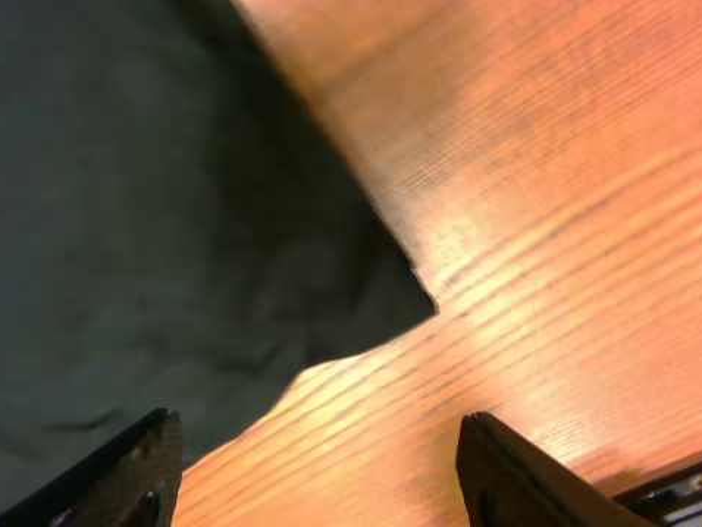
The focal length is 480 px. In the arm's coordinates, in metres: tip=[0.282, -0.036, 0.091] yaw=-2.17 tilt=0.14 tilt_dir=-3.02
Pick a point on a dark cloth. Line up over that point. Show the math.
Dark cloth: pixel (128, 254)
Going straight down, the gripper lands at: (295, 215)
Error right in the picture ≈ -0.067 m
Error up in the picture ≈ -0.015 m
Picture right, in the arm's axes = (cos(yaw), sin(yaw)) = (cos(-2.17), sin(-2.17)) = (-0.564, -0.826)
Picture up, in the arm's axes = (-sin(yaw), cos(yaw)) = (0.826, -0.564)
Move = error right × picture right + error up × picture up = -0.067 × (-0.564, -0.826) + (-0.015) × (0.826, -0.564) = (0.025, 0.064) m
Target = tip + move = (0.282, -0.036) + (0.025, 0.064) = (0.307, 0.028) m
Distance to move = √(0.025² + 0.064²) = 0.069 m
Lined up already (within 0.02 m)? 0.069 ≥ 0.02, so no
